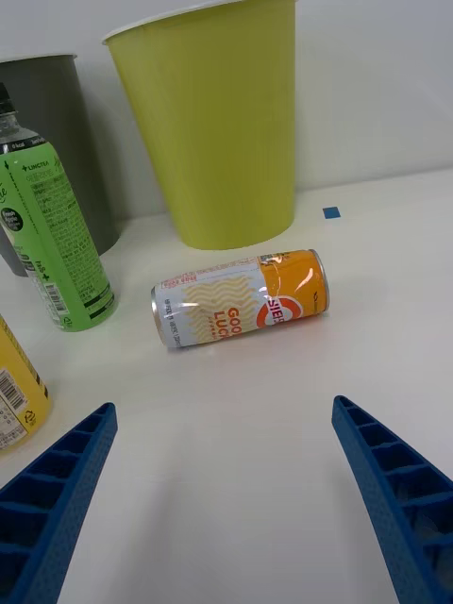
> Depth-wise, which is further back, the green-labelled plastic bottle located at (52, 241) or the light green bin?
The light green bin is farther.
> how big is the can lengthwise
Answer in centimeters.
That's around 13.1cm.
> Would a 12cm slot accommodate the can widthwise? (Y/N)
Y
> Could you estimate how far the shorter yellow-labelled bottle located at (14, 389) is from the camera (centimeters)?
The shorter yellow-labelled bottle located at (14, 389) sits about 23.1cm away.
